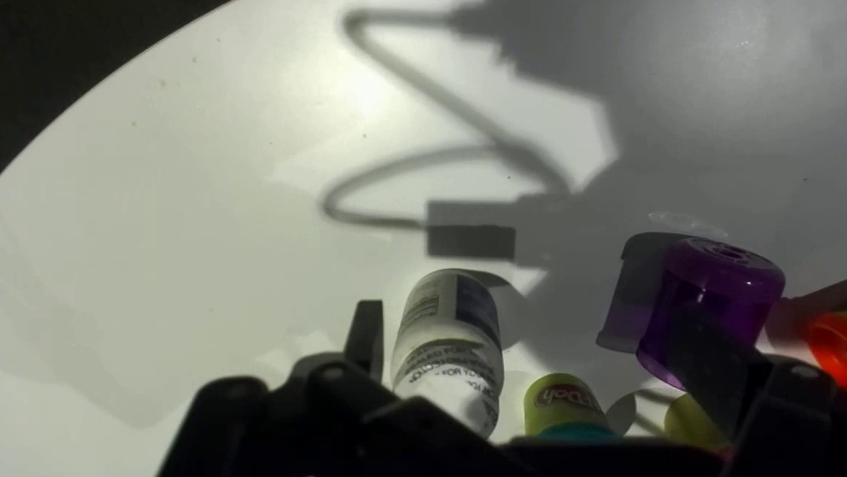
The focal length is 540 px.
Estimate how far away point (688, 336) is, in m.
0.149
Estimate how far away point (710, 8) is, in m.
0.223
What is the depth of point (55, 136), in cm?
26.1
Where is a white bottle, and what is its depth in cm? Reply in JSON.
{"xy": [446, 369], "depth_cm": 18.7}
